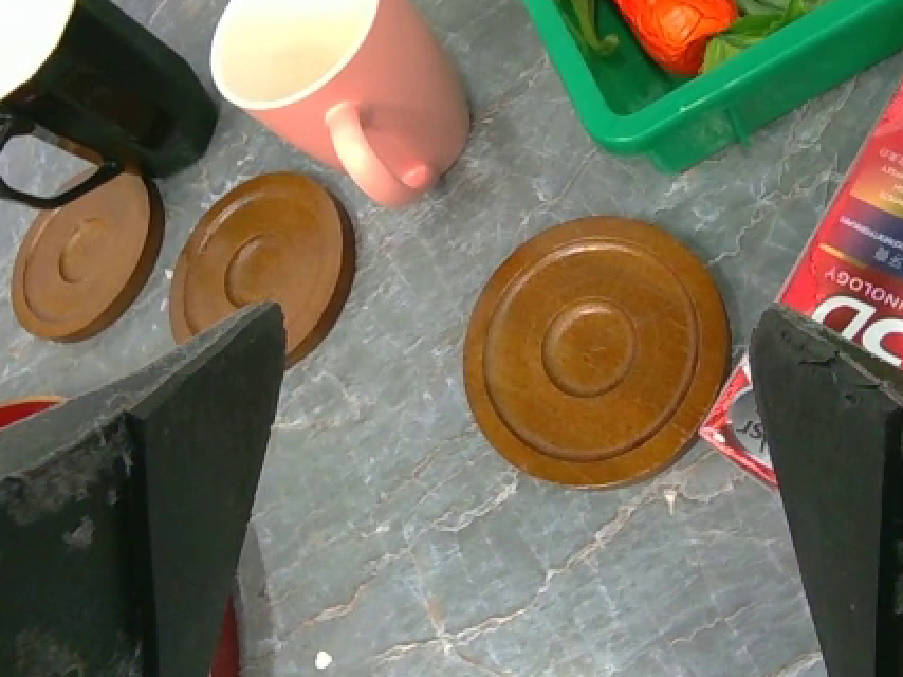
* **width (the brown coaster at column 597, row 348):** 10.8cm
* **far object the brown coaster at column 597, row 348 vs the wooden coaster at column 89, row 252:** The wooden coaster
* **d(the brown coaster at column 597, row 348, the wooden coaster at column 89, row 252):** 32.2cm
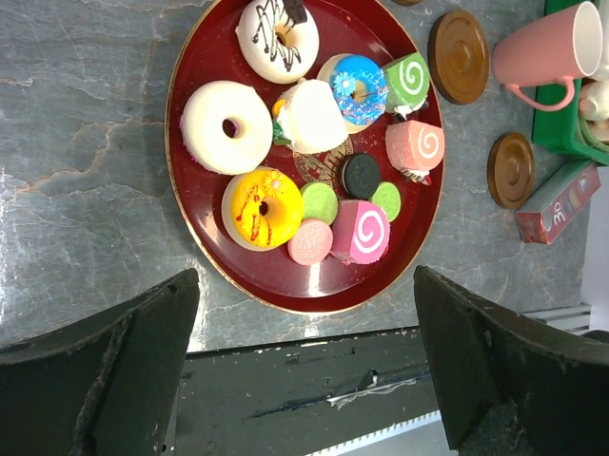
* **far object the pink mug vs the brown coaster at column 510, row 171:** The brown coaster
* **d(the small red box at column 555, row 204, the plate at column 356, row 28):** 40.9cm
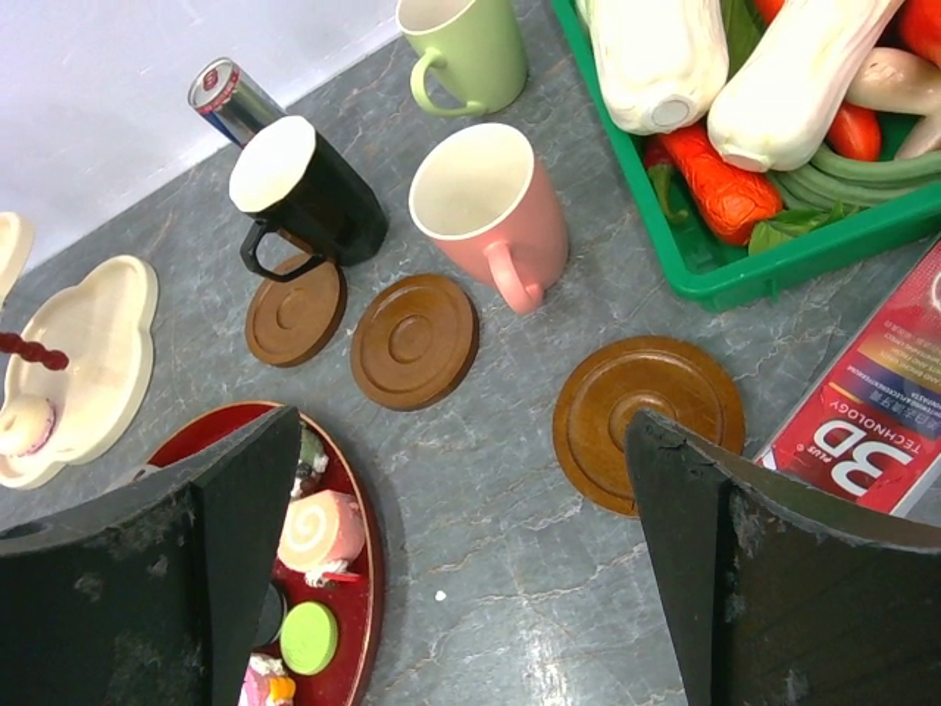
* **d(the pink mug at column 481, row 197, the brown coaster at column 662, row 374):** 16.4cm
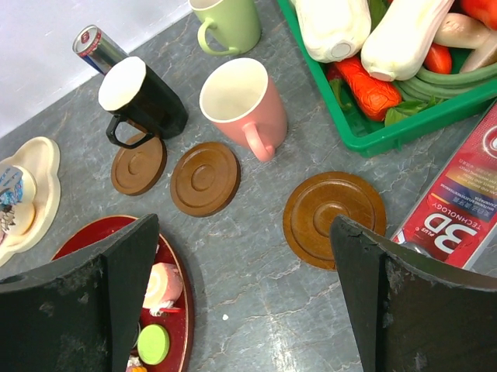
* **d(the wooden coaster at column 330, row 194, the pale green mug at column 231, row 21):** 27.8cm
